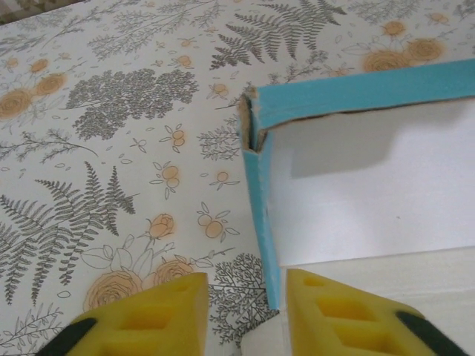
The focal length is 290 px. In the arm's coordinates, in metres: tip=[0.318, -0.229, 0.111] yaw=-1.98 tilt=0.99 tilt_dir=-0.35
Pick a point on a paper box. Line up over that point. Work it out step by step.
Paper box: at (360, 161)
Going straight down, the gripper lands at: (258, 314)
Error right in the image ≈ 0.046 m
Error up in the image ≈ 0.045 m
Image right, in the arm's axes = (cos(yaw), sin(yaw)) = (cos(-1.98), sin(-1.98)) = (-0.398, -0.917)
Image up, in the arm's axes = (-sin(yaw), cos(yaw)) = (0.917, -0.398)
Move = error right × image right + error up × image up = 0.046 × (-0.398, -0.917) + 0.045 × (0.917, -0.398) = (0.023, -0.060) m
Target = tip + move = (0.318, -0.229) + (0.023, -0.060) = (0.341, -0.289) m
Distance to move = √(0.023² + (-0.060)²) = 0.064 m
Lined up already (within 0.02 m)? 0.064 ≥ 0.02, so no
